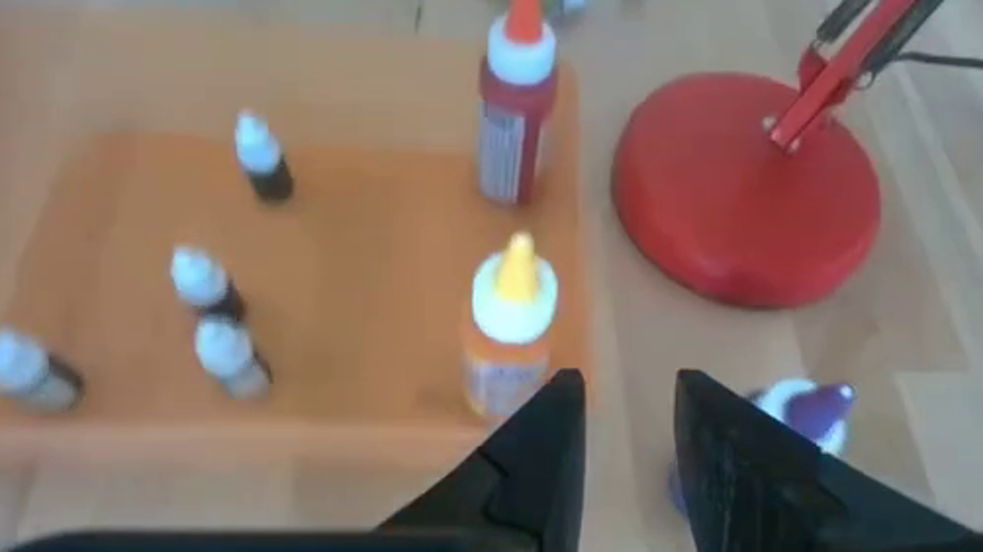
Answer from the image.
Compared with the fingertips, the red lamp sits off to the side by 7 cm to the right.
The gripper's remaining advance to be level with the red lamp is 24 cm.
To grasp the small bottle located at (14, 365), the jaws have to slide left.
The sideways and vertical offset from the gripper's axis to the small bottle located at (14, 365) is 21 cm to the left and 4 cm down.
